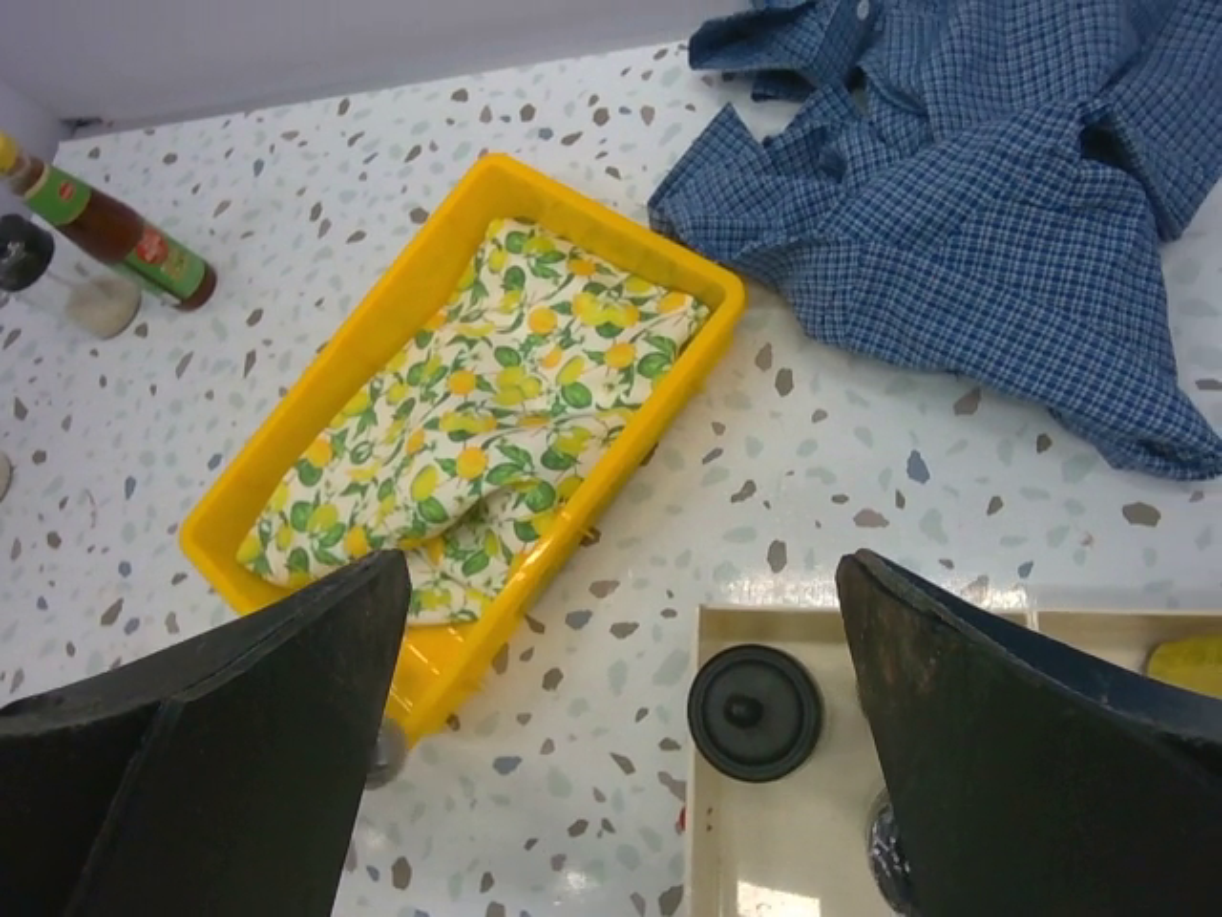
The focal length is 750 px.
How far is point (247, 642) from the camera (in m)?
0.09
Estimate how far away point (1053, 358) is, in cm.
39.9
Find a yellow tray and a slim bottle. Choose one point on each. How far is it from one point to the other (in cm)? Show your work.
Yellow tray: pixel (430, 256), depth ≈ 56.5 cm
Slim bottle: pixel (107, 230), depth ≈ 59.4 cm
Gap across the image ≈ 26.9 cm
Depth gap = 59.4 - 56.5 = 2.9 cm
Distance = sqrt(gap across the image^2 + depth gap^2) = sqrt(26.9^2 + 2.9^2) = 27.1 cm
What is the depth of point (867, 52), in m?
0.53
